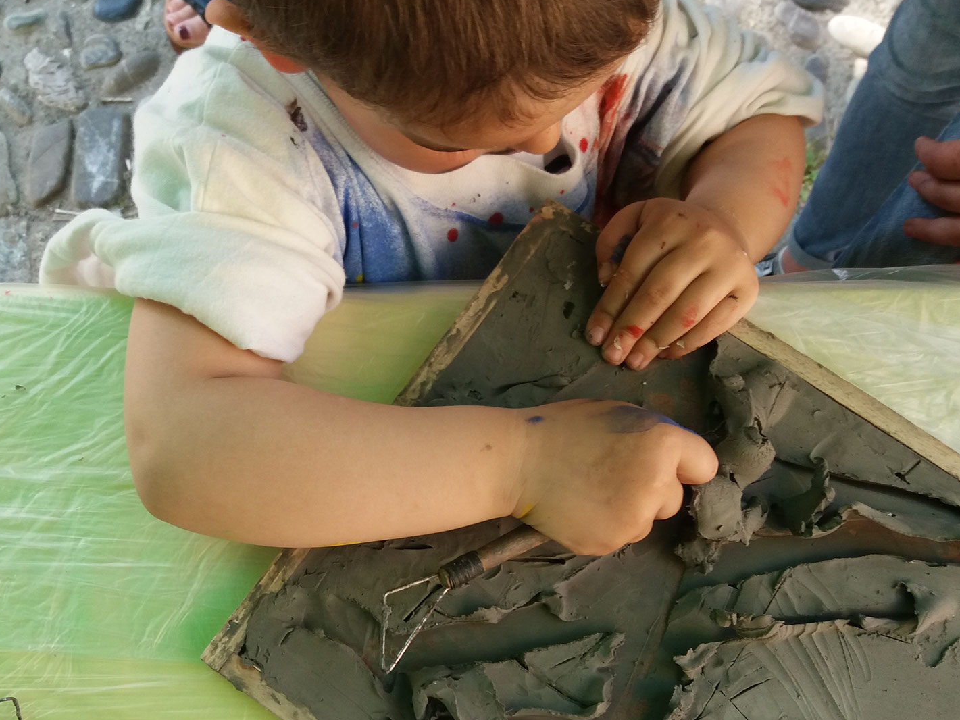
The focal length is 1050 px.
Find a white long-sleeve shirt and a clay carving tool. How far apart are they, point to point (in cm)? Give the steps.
White long-sleeve shirt: at (378, 218), depth ≈ 43.9 cm
Clay carving tool: at (451, 582), depth ≈ 39.6 cm
Difference across the image ≈ 15.1 cm
Depth difference = 43.9 - 39.6 = 4.3 cm
Distance = √(difference across the image² + depth difference²) = √(15.1² + 4.3²) = 15.7 cm
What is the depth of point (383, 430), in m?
0.392
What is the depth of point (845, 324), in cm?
47.0
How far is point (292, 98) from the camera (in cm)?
39.7
